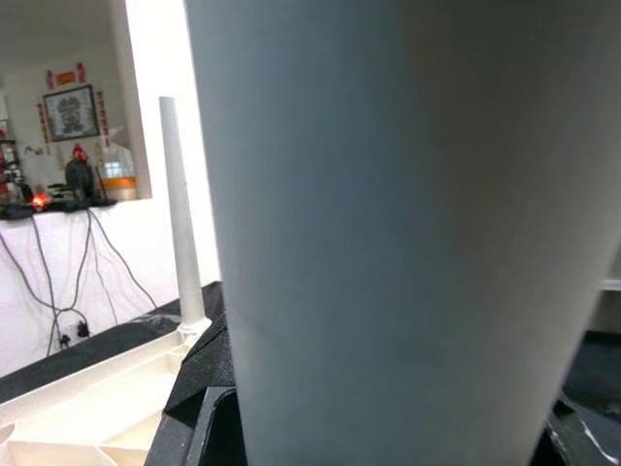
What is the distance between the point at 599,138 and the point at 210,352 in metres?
0.07

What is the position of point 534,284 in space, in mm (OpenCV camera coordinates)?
(27, 7, 47)

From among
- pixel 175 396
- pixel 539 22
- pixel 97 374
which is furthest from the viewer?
pixel 97 374

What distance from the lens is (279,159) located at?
46 mm

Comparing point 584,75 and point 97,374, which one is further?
point 97,374

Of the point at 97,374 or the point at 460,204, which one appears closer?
the point at 460,204

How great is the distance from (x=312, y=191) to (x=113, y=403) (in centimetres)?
55.4

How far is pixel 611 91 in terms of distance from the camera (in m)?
0.04

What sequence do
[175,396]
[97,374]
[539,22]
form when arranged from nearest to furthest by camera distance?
[539,22] < [175,396] < [97,374]

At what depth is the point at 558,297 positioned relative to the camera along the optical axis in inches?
1.92

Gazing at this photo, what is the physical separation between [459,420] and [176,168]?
0.56m

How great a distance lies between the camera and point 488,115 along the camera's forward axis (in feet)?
0.13

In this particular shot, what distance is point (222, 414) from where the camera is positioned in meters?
0.07

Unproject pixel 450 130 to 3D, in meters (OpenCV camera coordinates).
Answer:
(0.015, -0.010, 0.041)

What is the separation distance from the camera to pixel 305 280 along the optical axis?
0.163 feet

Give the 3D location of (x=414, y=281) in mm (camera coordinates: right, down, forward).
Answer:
(13, 6, 46)

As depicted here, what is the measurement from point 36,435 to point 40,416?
26 mm

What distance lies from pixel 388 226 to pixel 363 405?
0.089ft

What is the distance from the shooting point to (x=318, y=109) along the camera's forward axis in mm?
43

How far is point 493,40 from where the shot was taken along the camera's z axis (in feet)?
0.13

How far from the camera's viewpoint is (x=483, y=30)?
0.126 feet

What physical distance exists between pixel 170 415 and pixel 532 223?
6.3 centimetres
